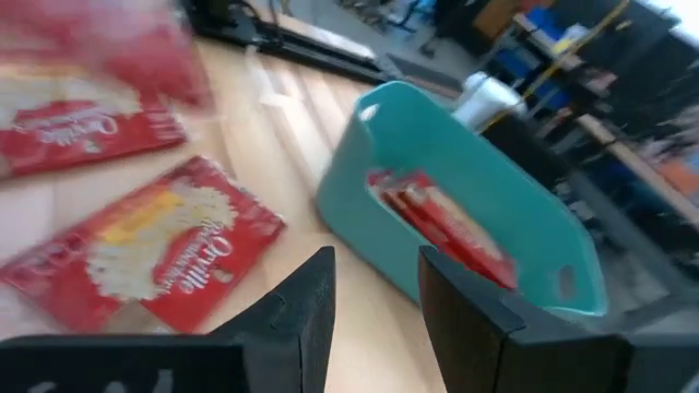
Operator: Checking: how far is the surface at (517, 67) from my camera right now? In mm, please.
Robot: 2990 mm
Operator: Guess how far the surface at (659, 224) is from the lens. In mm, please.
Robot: 2214 mm
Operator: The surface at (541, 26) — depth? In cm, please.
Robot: 272.0 cm
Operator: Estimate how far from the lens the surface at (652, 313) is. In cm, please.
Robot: 218.7 cm
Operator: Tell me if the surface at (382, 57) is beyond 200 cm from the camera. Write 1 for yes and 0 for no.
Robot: 1
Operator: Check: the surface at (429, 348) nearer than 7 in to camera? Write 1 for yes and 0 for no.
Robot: 0
